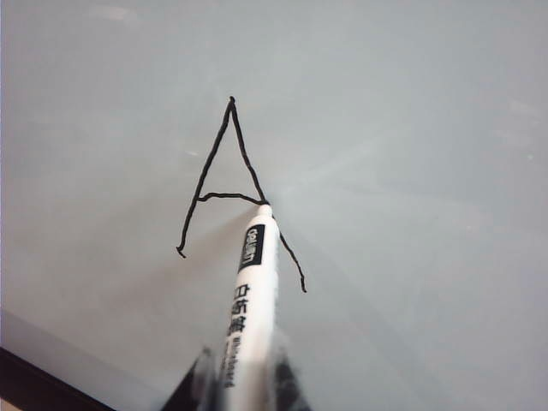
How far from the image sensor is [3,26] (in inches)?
11.91

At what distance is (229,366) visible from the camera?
3.76 inches

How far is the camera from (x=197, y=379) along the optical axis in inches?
3.30
